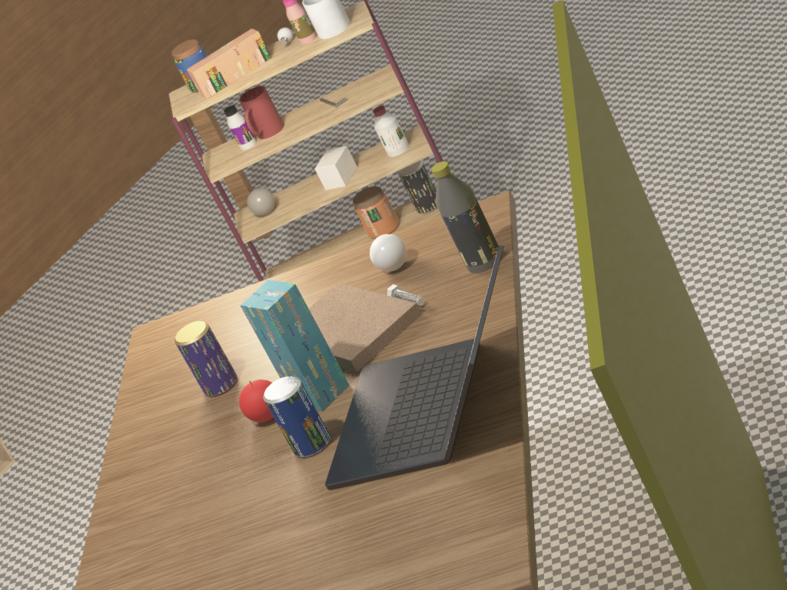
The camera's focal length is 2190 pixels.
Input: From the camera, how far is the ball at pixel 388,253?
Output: 3.88 m.
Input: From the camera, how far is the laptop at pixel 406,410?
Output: 3.50 m.
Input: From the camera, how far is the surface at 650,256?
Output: 3.73 m.
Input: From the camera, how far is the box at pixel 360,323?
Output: 3.77 m.
